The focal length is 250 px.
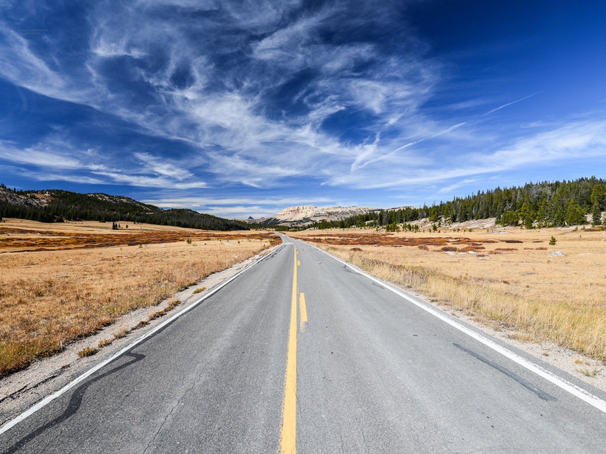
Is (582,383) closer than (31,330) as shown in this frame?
Yes

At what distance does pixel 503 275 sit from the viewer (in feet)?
59.8

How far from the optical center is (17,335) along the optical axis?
6661mm

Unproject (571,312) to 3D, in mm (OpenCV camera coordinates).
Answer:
(7716, 2497, 7171)

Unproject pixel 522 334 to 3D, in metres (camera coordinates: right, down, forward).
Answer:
(5.02, 2.48, 5.71)

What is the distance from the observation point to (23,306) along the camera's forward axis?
9.67 meters

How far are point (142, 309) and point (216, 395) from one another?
22.0 ft

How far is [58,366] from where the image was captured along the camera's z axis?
497 cm

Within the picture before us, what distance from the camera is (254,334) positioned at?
619cm

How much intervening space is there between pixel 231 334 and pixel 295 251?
1078 inches

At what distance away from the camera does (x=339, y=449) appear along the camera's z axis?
276cm

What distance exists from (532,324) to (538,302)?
3671 millimetres

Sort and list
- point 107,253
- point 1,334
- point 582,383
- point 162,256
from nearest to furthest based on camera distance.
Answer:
1. point 582,383
2. point 1,334
3. point 162,256
4. point 107,253

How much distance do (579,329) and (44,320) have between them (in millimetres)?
14556

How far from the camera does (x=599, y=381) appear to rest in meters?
3.91

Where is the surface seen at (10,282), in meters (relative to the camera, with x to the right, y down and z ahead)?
(-15.82, 3.07, 13.91)

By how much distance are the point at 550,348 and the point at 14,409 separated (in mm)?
9288

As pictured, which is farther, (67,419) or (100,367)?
(100,367)

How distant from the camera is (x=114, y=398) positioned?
3.84 m

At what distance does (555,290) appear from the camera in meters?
13.3

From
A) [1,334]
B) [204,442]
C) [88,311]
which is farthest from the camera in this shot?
[88,311]

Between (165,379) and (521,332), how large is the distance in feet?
25.2
